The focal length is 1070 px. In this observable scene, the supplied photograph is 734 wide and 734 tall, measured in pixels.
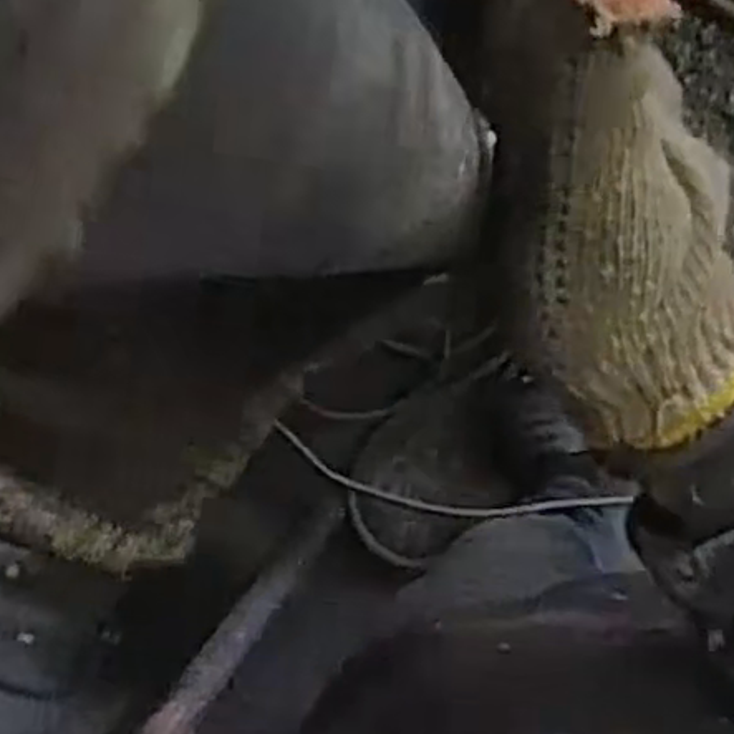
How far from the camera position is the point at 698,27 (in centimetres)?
31.7

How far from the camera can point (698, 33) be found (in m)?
0.317

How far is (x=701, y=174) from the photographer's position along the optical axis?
23.4 cm

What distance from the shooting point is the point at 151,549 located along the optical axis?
1.007 ft

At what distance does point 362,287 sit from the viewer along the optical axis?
0.980ft

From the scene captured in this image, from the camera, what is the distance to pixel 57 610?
30.8 cm

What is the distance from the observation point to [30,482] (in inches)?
11.68

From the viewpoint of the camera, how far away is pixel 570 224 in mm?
223
